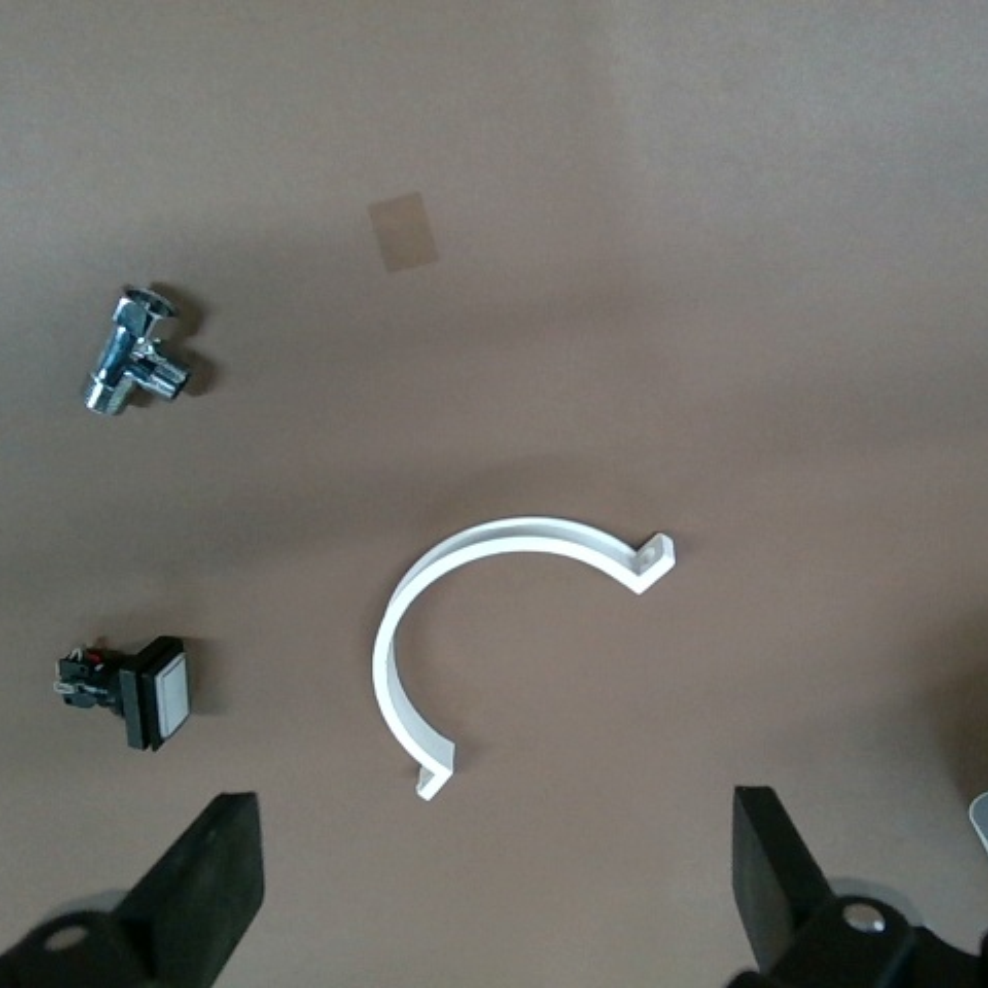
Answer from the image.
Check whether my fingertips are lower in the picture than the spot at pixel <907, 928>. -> No.
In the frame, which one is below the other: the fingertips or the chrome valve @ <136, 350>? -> The fingertips.
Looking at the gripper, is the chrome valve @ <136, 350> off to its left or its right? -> Left.
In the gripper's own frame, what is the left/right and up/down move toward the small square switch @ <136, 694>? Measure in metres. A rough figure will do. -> Left by 0.20 m, then down by 0.05 m.
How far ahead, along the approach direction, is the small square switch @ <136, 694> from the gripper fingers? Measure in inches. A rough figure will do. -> Approx. 9 in.
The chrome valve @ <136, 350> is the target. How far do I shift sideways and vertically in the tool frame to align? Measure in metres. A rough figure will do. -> Left by 0.17 m, then up by 0.11 m.
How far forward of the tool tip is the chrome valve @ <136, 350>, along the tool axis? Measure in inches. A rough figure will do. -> Approx. 8 in.
